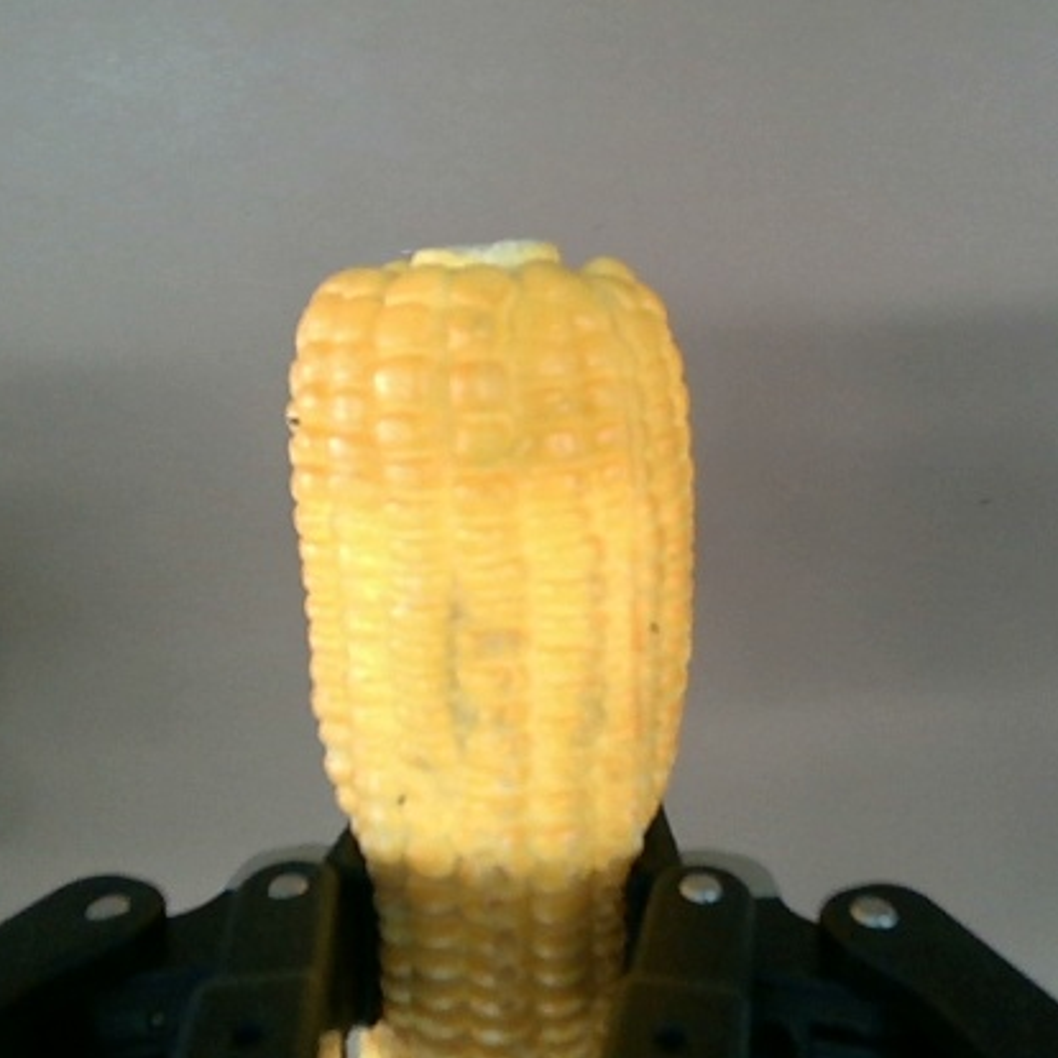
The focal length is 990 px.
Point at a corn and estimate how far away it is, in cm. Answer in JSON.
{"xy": [491, 466], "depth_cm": 10.7}
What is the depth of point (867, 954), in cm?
10.5
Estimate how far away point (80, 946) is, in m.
0.104
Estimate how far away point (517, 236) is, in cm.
41.3
